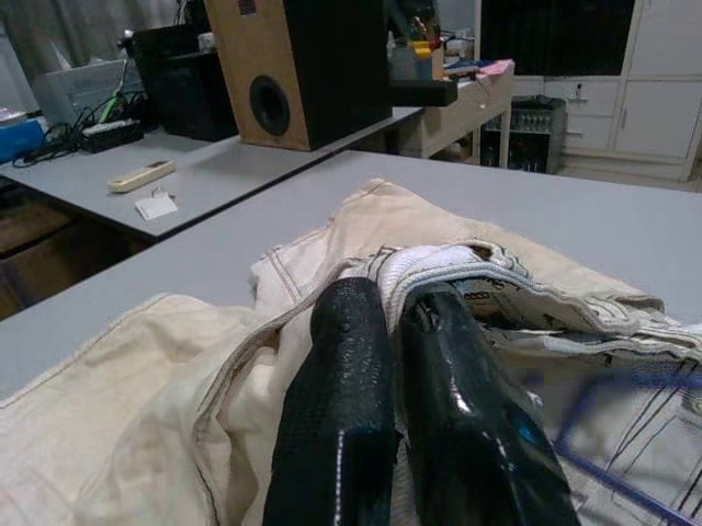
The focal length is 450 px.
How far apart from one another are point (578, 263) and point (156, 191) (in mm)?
671

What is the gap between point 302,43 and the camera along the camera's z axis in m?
0.76

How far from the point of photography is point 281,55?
2.531ft

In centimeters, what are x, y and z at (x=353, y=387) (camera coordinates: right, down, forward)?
(-0.1, 1.7, 6.3)

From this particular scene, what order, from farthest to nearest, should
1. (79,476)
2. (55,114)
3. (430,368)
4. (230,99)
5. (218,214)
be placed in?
(55,114), (230,99), (218,214), (79,476), (430,368)

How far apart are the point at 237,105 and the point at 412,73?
43.1cm

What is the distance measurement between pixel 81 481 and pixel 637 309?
416 mm

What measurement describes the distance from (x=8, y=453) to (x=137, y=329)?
13.6 cm

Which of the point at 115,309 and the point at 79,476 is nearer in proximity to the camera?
the point at 79,476

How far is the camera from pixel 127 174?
827mm

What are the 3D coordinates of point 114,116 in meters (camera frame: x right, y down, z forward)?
(-0.641, -0.389, 1.160)

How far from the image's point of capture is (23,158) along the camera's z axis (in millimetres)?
1065

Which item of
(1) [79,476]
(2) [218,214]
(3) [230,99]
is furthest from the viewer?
(3) [230,99]

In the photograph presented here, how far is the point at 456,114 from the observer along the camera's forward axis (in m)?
1.14

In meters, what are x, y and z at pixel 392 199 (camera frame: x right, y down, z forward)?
(0.042, -0.079, 0.547)

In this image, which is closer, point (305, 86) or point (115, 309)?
point (115, 309)

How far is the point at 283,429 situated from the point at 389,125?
36.98 inches

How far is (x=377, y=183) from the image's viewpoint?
1.853 ft

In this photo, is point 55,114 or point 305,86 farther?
point 55,114

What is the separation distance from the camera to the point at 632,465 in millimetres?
242

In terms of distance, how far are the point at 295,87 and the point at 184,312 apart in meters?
0.51

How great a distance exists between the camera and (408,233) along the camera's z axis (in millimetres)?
493

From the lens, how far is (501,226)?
510 mm
